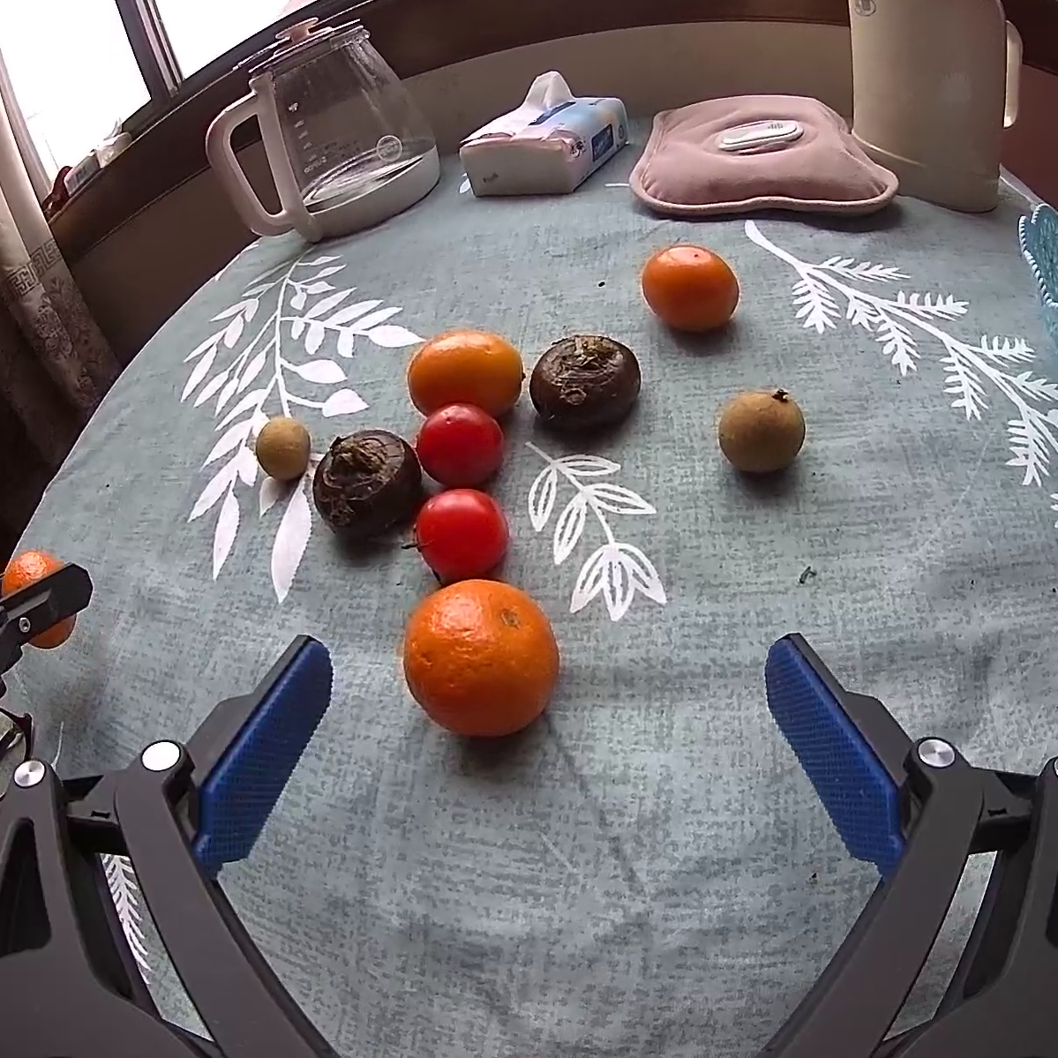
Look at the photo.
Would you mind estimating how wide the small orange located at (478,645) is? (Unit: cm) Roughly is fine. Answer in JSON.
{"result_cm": 4}
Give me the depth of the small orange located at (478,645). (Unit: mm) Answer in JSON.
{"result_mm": 116}
